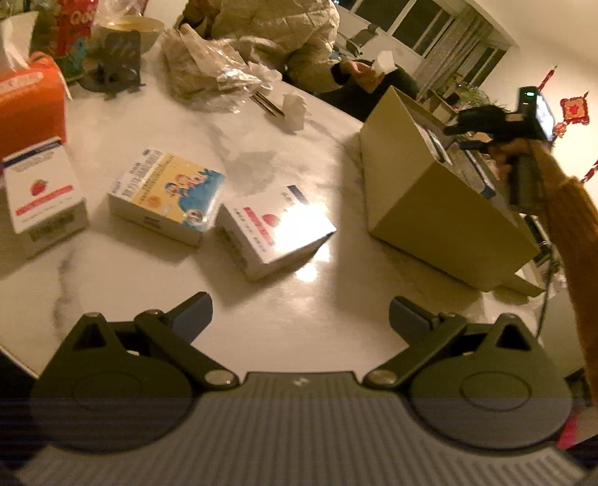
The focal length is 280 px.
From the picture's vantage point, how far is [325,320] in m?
0.210

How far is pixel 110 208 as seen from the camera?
16.8 cm

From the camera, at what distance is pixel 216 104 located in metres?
0.322

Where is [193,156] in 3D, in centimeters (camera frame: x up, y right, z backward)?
(7.4, -10.7, -25.4)

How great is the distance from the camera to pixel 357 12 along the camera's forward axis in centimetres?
338.0

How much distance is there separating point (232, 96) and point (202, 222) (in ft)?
0.733

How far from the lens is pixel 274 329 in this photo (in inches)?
7.29

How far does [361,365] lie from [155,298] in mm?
158

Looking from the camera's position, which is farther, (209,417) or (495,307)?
(495,307)

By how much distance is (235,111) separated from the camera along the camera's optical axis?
1.122 feet

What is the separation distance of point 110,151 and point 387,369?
0.878ft

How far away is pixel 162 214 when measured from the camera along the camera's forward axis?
0.173m

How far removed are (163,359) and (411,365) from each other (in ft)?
0.235

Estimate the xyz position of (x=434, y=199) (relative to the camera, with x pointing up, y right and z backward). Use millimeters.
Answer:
(32, 133, -257)

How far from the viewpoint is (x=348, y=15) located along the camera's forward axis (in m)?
3.368

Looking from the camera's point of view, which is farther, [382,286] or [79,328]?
[382,286]

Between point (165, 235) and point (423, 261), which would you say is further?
point (423, 261)

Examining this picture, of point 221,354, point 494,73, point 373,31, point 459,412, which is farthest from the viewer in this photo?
point 373,31

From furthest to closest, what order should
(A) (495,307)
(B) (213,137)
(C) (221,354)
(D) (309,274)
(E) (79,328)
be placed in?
(A) (495,307) > (B) (213,137) > (D) (309,274) > (C) (221,354) > (E) (79,328)

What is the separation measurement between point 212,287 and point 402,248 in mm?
221

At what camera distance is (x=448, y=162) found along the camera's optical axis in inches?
14.86

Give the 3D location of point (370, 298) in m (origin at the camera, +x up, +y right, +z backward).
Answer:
(-0.062, 0.064, -0.249)

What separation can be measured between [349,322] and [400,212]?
0.415ft
